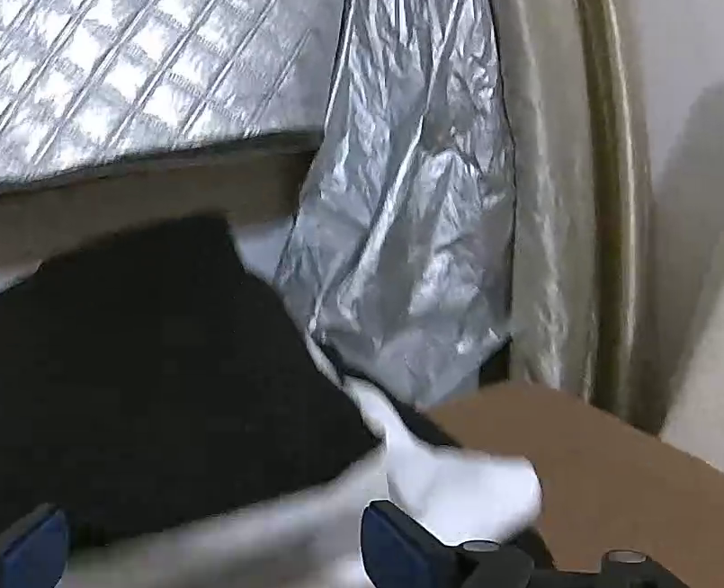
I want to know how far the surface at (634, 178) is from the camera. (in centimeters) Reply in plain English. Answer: It's roughly 105.7 centimetres from the lens.
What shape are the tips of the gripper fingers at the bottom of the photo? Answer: The blue gripper tips are blocky with rounded corners.
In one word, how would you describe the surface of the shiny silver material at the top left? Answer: Quilted
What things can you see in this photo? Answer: Black fabric, white cloth, silver sheeting, brown surface, gripper fingers
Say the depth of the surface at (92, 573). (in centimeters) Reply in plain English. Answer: About 21.6 centimetres from the camera.
